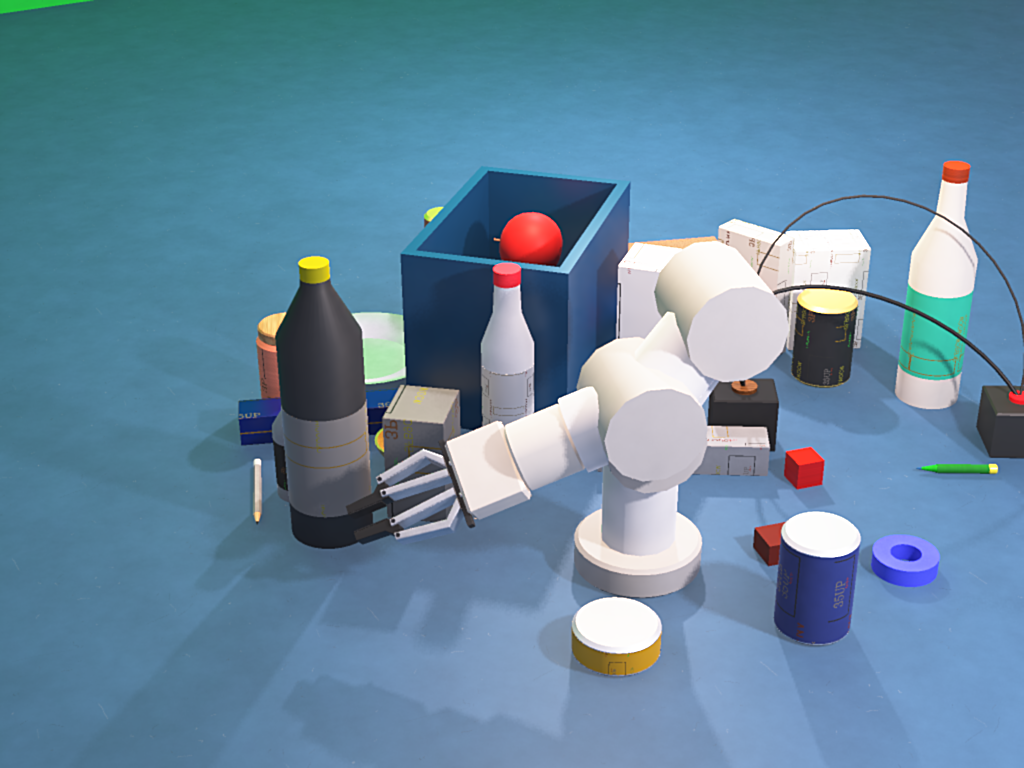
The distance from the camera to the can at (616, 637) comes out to 147 centimeters.
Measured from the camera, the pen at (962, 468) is 178 centimeters away.
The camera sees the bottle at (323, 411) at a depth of 158 centimeters.
